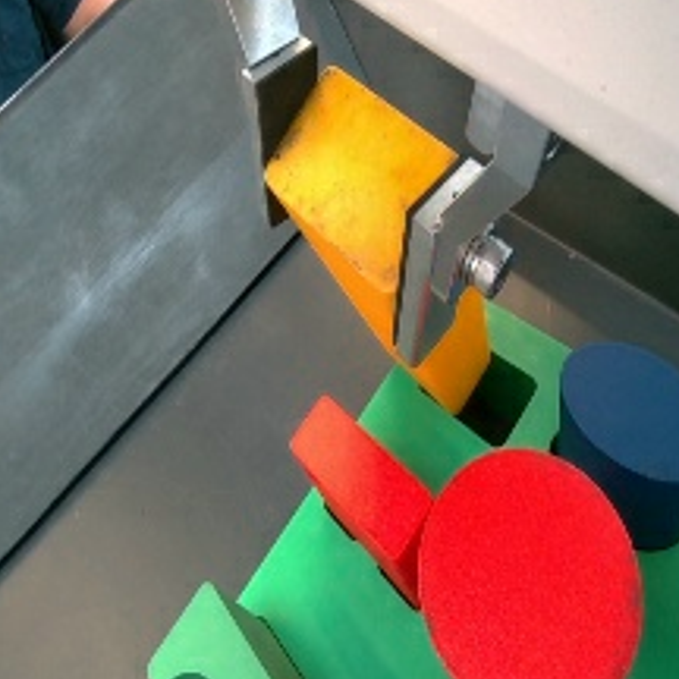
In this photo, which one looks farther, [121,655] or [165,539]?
[165,539]

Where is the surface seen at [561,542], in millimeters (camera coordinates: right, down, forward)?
(52, 36, 116)

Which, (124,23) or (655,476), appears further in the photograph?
(124,23)

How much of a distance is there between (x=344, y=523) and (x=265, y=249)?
0.798ft

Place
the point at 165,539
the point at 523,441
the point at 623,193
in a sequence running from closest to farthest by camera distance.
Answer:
the point at 523,441, the point at 623,193, the point at 165,539

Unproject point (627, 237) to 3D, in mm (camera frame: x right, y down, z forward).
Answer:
(175, -46, 301)

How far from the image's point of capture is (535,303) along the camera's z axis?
0.325 meters

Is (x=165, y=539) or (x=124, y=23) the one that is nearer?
(x=165, y=539)

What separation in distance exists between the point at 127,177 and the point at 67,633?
26.5 cm

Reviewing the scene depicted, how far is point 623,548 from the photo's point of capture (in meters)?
0.111

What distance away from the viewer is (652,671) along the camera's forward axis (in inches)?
7.01

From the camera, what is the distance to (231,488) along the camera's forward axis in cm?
33.8

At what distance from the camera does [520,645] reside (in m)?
0.109

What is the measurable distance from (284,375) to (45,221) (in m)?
0.218

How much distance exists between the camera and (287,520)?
313 millimetres

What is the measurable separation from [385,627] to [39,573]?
293mm

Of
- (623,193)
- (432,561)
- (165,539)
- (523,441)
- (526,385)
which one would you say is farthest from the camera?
(165,539)

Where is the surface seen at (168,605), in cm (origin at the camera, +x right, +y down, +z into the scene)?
(-11.2, 13.1, 31.4)

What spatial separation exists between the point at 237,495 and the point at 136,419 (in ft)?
0.393

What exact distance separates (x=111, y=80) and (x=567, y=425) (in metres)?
0.400

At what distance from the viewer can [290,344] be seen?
0.378 m

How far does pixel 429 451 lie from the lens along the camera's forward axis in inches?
9.46

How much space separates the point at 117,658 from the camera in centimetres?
30.8
